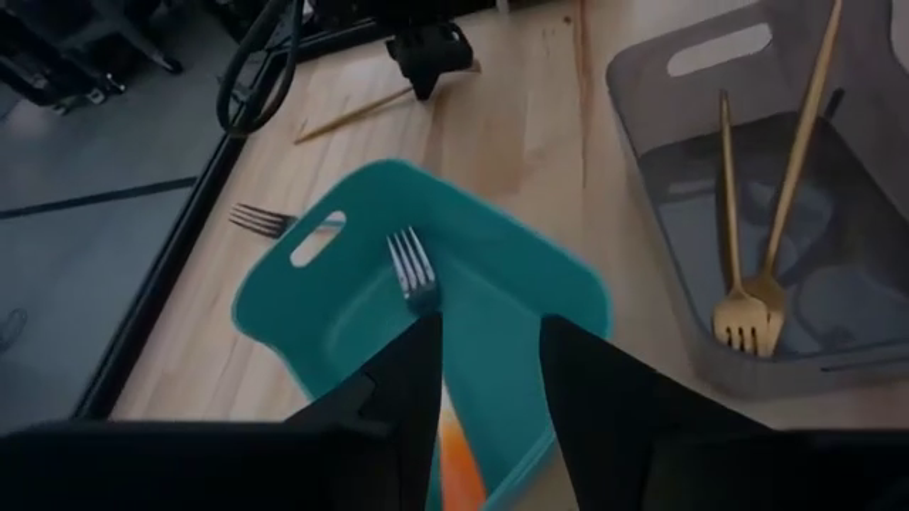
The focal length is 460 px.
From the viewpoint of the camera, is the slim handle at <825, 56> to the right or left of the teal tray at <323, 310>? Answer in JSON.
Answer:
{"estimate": "right"}
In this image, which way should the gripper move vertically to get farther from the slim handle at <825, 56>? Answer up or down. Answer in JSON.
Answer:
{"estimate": "down"}
